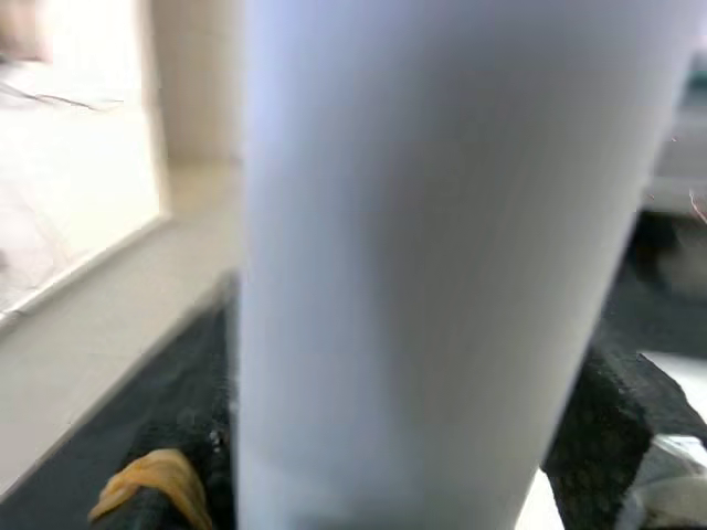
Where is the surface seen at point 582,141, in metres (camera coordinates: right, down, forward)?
(0.024, -0.013, 0.048)

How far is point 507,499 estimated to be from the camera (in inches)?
2.47

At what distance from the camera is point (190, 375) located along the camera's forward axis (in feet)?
0.217

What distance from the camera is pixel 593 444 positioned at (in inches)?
2.56

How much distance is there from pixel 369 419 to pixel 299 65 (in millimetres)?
43

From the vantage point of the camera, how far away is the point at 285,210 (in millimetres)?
54

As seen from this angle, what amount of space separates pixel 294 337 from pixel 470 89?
0.120 feet

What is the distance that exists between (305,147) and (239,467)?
4.3cm

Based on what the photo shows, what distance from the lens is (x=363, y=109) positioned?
47 mm

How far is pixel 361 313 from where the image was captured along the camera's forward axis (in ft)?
0.184

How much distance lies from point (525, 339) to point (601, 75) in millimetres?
32

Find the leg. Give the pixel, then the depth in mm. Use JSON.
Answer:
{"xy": [443, 266], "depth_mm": 53}

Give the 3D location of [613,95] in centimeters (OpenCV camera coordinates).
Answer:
(2.6, -1.7, 4.6)

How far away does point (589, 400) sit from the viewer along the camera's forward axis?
66mm

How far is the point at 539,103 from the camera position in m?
0.046
